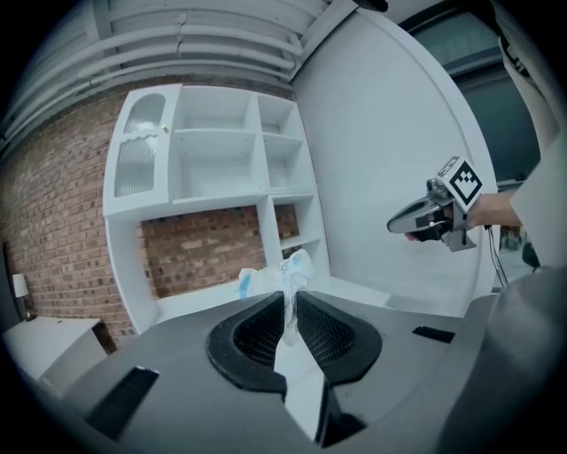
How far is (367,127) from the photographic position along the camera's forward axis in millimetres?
704

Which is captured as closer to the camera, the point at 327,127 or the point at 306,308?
the point at 306,308

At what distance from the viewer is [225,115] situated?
69.7 centimetres

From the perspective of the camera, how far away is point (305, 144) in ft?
2.436

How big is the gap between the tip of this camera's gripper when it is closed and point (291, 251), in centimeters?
89.5

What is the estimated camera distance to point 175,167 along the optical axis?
1.597 ft

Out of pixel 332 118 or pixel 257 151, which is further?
pixel 332 118

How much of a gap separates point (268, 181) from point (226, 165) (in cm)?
35.1

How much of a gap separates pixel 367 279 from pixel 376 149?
3.103 feet

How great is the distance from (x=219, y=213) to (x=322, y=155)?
0.944m

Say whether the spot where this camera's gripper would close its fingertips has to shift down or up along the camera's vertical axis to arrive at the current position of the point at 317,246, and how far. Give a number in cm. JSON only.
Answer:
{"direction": "down", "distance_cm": 6.7}

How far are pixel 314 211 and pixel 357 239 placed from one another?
1.517 feet

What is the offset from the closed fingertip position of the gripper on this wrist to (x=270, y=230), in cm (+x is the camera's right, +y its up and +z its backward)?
(-9.1, 2.9, -53.1)

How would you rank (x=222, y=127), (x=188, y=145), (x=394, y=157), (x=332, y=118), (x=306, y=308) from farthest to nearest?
(x=332, y=118), (x=222, y=127), (x=394, y=157), (x=188, y=145), (x=306, y=308)

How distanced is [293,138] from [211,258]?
2.801 feet

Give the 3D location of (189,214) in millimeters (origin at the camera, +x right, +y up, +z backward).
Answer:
(-572, 69, -675)

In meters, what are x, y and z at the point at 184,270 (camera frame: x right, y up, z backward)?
(-0.594, -0.255, -0.642)

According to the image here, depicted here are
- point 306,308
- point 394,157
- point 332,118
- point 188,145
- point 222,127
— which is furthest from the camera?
point 332,118

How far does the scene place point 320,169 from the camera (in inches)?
44.10

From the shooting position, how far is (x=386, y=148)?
0.650 m

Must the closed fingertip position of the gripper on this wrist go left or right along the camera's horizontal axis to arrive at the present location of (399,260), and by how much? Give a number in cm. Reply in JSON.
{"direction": "right", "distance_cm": 71.6}

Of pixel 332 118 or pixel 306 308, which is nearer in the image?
pixel 306 308

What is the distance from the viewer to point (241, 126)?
77.3cm

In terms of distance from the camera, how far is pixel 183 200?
1.396 feet

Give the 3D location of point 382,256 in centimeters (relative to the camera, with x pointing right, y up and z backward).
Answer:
(65.6, -21.4, -80.8)

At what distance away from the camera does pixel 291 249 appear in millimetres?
995

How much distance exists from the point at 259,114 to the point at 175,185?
559 mm
